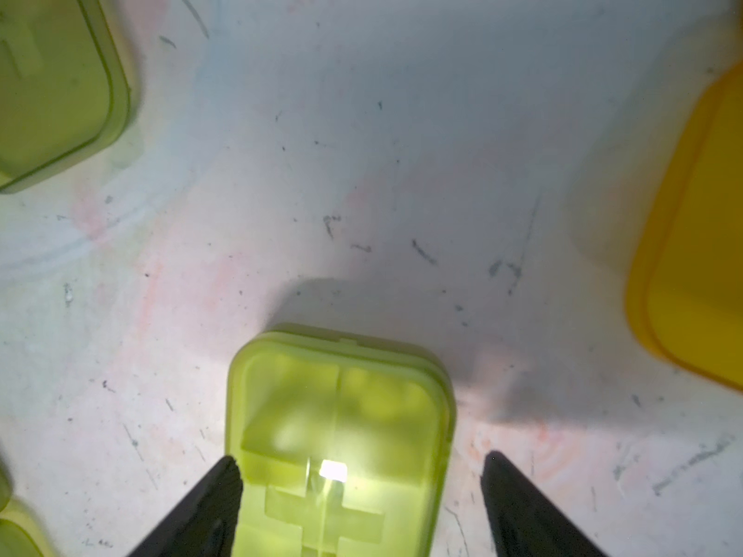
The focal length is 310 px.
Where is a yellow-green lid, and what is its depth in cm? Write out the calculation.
Location: (341, 418)
Edge pixels: (226, 444), (450, 444)
Size in pixels = 450 - 226 = 224 px
Physical size: about 7.3 cm
Depth = focal length * physical size / size in pixels = 310 * 7.3 / 224 = 10.1 cm
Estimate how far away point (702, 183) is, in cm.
8.5
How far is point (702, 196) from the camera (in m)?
0.085
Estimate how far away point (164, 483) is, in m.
0.137
